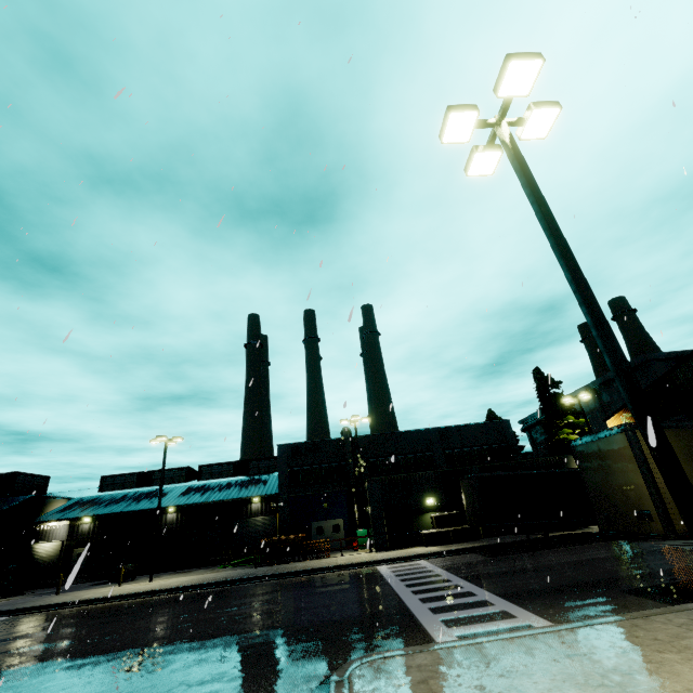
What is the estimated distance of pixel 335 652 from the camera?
26.8ft

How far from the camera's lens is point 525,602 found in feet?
33.2

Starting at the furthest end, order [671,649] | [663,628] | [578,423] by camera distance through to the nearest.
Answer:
[578,423] > [663,628] > [671,649]

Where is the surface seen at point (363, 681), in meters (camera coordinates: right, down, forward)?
(0.29, 5.76, 5.96)

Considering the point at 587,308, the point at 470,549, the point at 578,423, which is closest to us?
the point at 587,308

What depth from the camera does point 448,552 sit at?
2120cm

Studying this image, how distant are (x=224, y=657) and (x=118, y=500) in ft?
121

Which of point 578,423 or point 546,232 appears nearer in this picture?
point 546,232

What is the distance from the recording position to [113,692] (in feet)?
24.6

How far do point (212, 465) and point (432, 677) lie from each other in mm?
44299

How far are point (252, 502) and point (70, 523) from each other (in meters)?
20.1

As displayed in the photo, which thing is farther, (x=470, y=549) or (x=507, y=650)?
(x=470, y=549)

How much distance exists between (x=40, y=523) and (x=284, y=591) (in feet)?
105

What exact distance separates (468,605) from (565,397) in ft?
83.6

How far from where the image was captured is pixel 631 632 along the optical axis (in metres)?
6.54

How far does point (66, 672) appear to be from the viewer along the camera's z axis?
29.7 ft

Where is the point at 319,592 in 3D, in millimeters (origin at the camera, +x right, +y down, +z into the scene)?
(-1153, 10708, 15062)

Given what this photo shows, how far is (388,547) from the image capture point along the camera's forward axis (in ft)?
82.1

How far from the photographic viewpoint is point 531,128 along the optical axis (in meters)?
7.58

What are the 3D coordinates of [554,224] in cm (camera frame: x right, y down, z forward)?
(365, -214, 607)

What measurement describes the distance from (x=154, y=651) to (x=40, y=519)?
35.4 metres

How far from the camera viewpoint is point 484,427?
37375mm

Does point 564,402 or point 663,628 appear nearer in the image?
point 663,628
